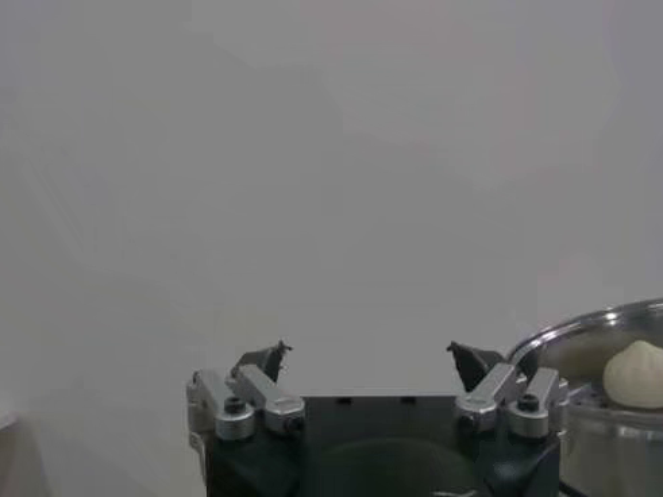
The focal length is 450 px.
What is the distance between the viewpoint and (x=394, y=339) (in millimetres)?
654

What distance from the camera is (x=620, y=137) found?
614mm

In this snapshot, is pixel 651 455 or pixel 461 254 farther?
pixel 461 254

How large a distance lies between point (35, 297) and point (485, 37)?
29.47 inches

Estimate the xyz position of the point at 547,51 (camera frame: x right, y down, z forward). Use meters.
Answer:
(0.303, -0.275, 0.610)

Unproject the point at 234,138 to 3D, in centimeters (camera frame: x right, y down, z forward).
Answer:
(-13.8, -15.7, 64.0)

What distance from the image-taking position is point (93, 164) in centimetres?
64.7

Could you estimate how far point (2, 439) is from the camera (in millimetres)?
674

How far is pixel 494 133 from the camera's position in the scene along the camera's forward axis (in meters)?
0.624

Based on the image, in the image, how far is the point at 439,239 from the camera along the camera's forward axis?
2.100ft

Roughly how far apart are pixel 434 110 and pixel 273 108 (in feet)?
0.749

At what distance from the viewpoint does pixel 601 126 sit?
61.5cm

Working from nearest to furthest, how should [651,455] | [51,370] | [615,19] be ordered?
[651,455] → [615,19] → [51,370]

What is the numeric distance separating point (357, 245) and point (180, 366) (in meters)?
0.319

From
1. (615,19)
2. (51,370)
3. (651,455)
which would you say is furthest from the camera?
(51,370)

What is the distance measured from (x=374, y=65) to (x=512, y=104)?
203mm

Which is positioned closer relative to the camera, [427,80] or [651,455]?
[651,455]

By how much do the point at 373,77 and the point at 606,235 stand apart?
1.333 feet

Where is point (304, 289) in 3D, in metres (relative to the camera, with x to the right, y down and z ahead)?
(-0.039, 0.060, 0.653)

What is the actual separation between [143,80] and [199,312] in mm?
341

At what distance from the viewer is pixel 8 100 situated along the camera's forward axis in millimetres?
643

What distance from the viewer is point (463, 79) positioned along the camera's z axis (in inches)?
24.43
